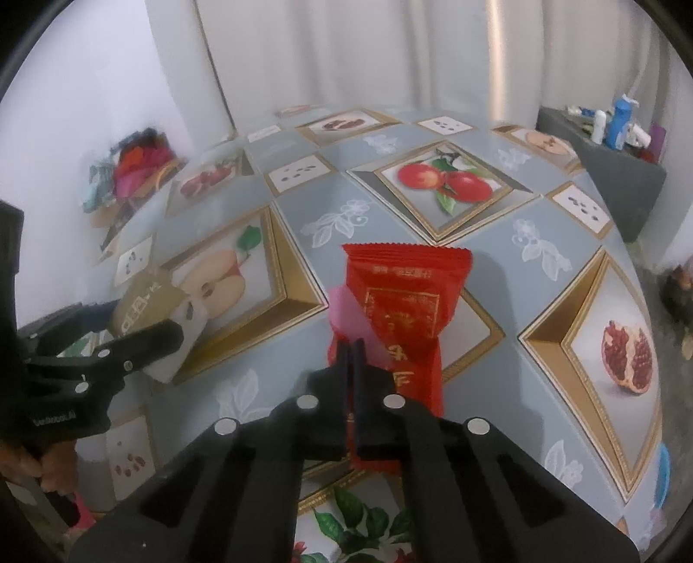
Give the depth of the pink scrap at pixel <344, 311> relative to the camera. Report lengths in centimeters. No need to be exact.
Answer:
The depth is 12 centimeters.
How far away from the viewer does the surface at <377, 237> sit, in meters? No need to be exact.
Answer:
It's about 0.17 meters away.
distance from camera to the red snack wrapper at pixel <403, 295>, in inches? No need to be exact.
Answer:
That's 4 inches.
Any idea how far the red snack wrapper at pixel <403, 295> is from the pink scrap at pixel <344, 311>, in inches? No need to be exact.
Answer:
roughly 1 inch
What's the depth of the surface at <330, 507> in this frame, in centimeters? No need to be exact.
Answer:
The surface at <330, 507> sits about 8 centimeters away.
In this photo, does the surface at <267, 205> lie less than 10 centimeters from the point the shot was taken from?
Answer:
No.
